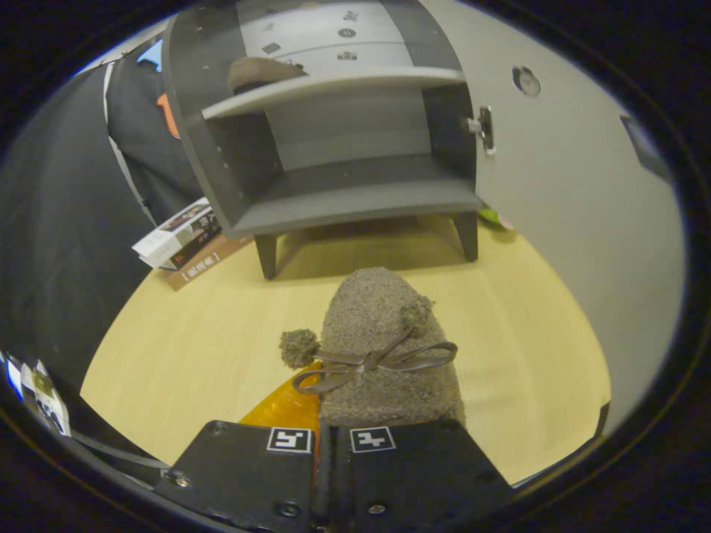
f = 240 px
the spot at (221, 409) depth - 0.194 metres
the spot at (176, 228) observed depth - 0.386 metres
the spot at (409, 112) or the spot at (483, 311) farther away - the spot at (409, 112)
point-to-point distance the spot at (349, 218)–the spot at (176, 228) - 0.371 metres
